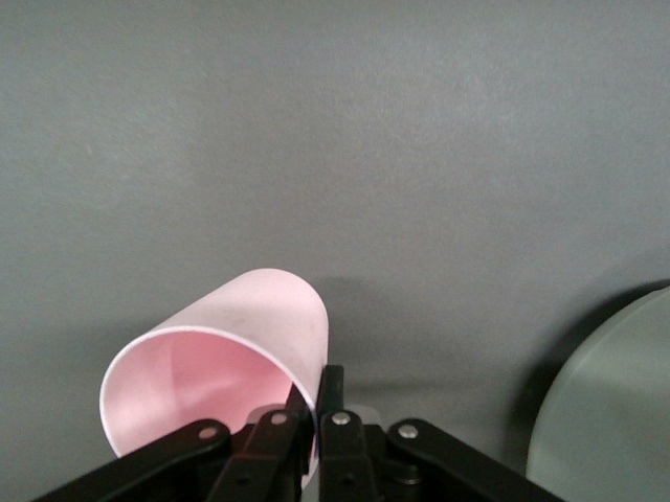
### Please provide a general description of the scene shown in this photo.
A pink cup lies tilted at the black jaws of a gripper, with its open end facing the lower left. A pale green object with a curved edge is partly visible at the right, and a plain grey surface fills the background.

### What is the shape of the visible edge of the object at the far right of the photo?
Curved, like part of a circle

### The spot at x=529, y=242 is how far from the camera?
24.8 cm

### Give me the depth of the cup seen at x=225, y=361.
21.9 cm

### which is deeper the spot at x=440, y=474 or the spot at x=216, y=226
the spot at x=216, y=226

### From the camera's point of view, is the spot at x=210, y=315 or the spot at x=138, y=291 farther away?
the spot at x=138, y=291

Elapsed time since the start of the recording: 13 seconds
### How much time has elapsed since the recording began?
13 seconds

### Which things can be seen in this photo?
A pink cup, a pale green rounded object, black gripper jaws with screws and a grey surface are in view.

